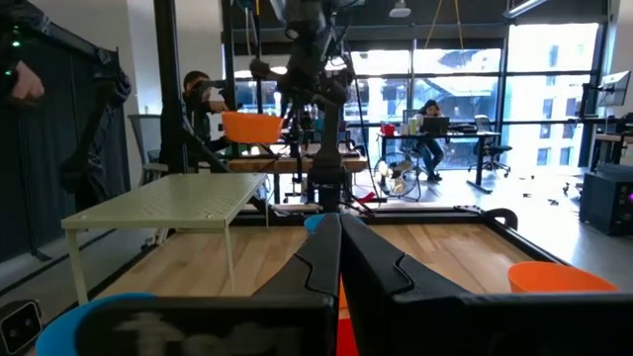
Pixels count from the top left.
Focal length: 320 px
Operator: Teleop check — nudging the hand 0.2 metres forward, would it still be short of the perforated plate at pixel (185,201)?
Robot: yes
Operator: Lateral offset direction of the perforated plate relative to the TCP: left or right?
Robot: left
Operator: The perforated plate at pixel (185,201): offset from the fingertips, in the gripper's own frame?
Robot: left by 0.209 metres, then down by 0.151 metres, then forward by 0.350 metres
